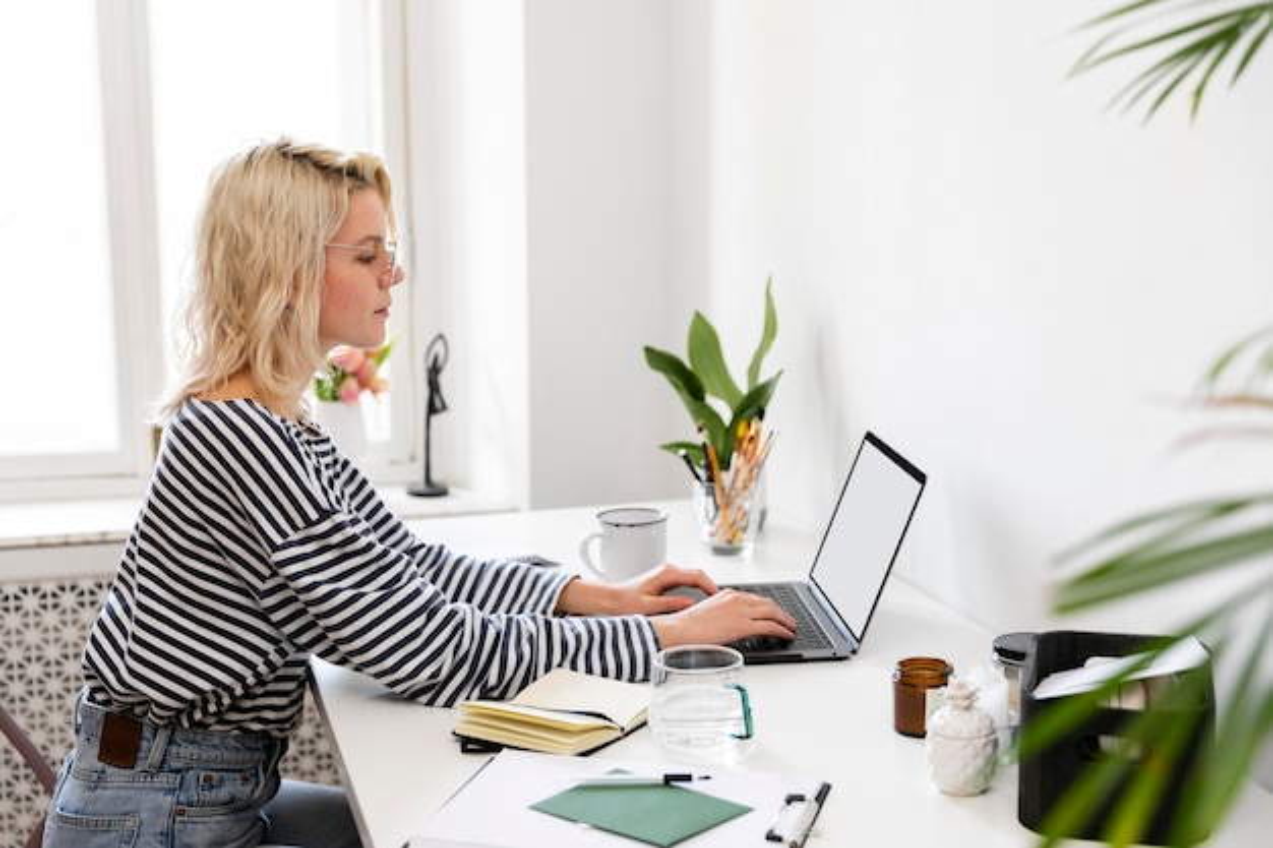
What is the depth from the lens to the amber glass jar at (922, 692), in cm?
138.5
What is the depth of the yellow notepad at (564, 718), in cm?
140.2
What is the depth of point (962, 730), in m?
1.240
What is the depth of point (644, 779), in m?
1.265
